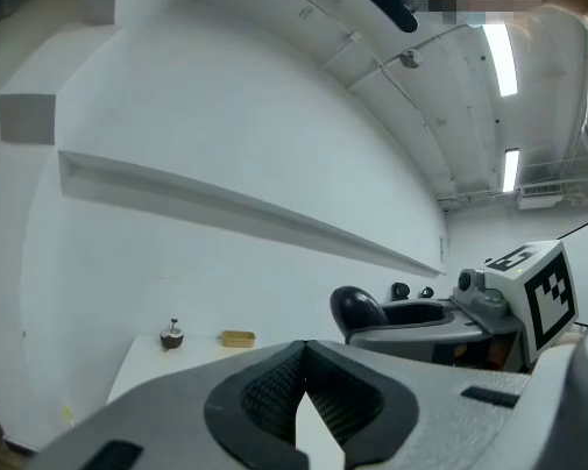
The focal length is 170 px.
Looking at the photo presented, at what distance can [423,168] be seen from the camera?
2.559 m

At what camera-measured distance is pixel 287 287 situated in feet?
3.531

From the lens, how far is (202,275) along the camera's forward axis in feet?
2.680

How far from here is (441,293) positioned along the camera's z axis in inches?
126.92

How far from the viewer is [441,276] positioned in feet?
10.454

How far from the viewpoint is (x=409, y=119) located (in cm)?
182.8

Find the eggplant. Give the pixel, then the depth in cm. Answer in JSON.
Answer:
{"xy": [358, 307], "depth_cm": 12.4}

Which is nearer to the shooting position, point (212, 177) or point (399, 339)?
point (399, 339)

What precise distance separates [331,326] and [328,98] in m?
1.978

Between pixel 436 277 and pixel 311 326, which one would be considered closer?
pixel 311 326

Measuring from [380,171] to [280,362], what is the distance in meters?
2.002

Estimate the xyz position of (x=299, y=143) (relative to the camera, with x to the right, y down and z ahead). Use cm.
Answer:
(3.4, -60.3, 110.6)

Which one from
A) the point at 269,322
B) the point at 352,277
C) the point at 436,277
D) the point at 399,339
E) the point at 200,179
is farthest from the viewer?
the point at 436,277

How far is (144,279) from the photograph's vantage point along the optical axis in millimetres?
665

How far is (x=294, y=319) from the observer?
1071mm

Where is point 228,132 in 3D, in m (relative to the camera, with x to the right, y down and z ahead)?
(-0.340, -0.543, 0.841)

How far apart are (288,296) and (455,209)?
471.8 cm

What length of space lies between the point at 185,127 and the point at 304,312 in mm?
1270
